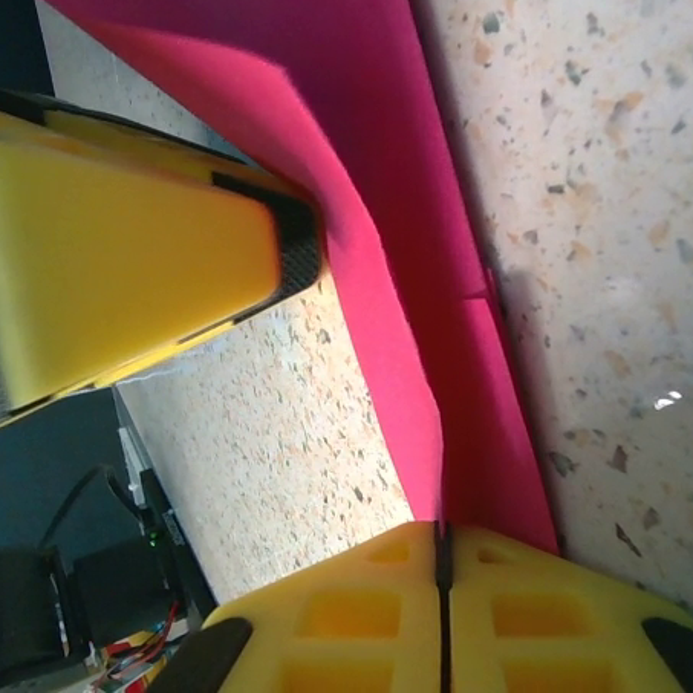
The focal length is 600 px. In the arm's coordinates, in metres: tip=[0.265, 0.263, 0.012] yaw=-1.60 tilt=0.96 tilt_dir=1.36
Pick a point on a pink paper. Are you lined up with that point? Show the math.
Pink paper: pixel (292, 54)
Spot straight below the gripper: (481, 537)
Offset right in the picture ≈ -0.029 m
Offset up in the picture ≈ 0.074 m
Picture right, in the arm's axes = (cos(yaw), sin(yaw)) = (cos(-1.60), sin(-1.60)) = (-0.029, -1.000)
Picture up, in the arm's axes = (-sin(yaw), cos(yaw)) = (1.000, -0.029)
Move = offset right · picture right + offset up · picture up = -0.029 · (-0.029, -1.000) + 0.074 · (1.000, -0.029) = (0.075, 0.027) m
Target = tip + move = (0.265, 0.263) + (0.075, 0.027) = (0.340, 0.290) m
Distance to move = √(0.075² + 0.027²) = 0.080 m
Lined up (within 0.02 m)? 0.080 ≥ 0.02, so no
